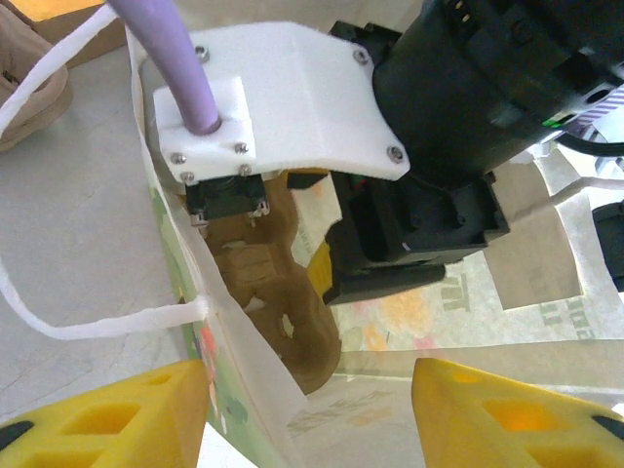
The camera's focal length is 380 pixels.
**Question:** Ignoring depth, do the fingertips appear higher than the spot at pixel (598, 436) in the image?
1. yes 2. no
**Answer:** 1.

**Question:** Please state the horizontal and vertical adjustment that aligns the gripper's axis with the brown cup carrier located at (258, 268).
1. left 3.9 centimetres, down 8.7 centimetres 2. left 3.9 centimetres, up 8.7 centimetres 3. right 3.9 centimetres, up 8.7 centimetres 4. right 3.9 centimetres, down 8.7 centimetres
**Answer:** 1.

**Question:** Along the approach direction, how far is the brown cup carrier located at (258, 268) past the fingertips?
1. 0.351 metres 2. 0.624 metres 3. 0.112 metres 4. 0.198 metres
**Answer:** 4.

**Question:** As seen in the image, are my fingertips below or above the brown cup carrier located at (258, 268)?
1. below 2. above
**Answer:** 1.

